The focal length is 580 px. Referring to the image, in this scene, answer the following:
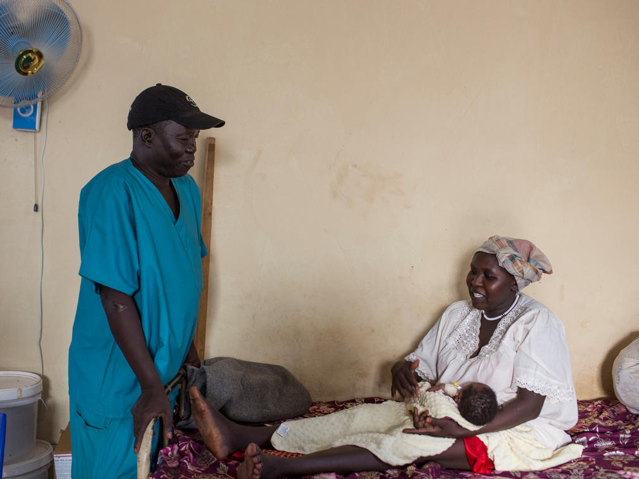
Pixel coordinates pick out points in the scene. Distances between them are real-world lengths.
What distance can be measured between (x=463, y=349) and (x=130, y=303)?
64.5 inches

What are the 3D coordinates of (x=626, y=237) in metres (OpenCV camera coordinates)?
(1.90, -0.01, 3.57)

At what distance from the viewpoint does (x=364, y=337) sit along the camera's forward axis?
3.38 metres

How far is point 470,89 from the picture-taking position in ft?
11.1

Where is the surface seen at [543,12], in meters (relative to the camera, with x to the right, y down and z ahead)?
(1.33, -1.35, 3.44)

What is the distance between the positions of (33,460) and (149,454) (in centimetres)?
134

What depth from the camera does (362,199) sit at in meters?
3.32

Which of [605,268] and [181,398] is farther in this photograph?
[605,268]

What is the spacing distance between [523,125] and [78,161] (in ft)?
8.40

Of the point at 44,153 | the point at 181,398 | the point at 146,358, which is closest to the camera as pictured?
the point at 146,358

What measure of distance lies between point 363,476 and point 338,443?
8.2 inches

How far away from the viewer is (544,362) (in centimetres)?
254

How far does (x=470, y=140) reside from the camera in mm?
3405

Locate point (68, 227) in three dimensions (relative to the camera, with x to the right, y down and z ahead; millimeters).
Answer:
(-1362, -67, 3116)

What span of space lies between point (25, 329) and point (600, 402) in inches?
130

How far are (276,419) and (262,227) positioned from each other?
1043mm

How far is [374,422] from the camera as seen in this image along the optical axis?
8.59 feet

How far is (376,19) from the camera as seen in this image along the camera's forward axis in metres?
3.29

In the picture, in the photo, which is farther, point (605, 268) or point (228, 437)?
point (605, 268)

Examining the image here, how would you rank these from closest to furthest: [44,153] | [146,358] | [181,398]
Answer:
[146,358] < [181,398] < [44,153]

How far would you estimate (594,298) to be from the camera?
3.54 meters

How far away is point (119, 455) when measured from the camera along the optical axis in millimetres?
2146
